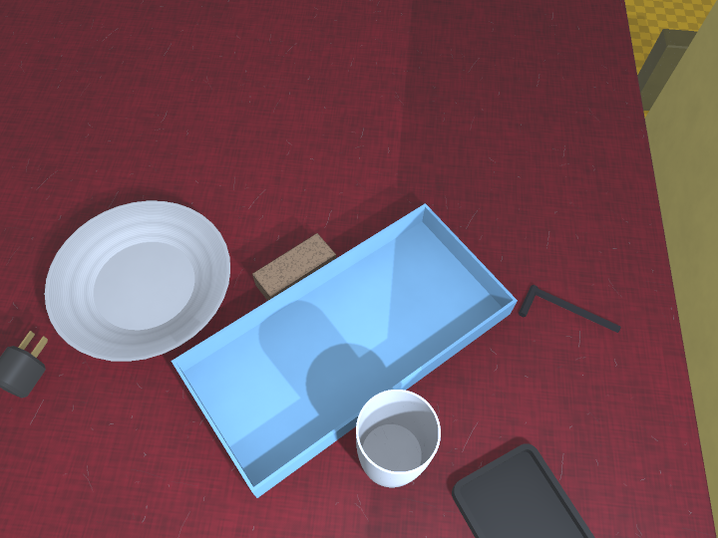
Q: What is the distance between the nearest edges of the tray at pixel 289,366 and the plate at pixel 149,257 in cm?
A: About 1.1 cm
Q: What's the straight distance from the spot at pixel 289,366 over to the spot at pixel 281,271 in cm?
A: About 8.2 cm
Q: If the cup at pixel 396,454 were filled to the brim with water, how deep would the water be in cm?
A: About 7.4 cm
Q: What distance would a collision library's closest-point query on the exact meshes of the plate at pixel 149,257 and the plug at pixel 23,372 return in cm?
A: About 0.9 cm
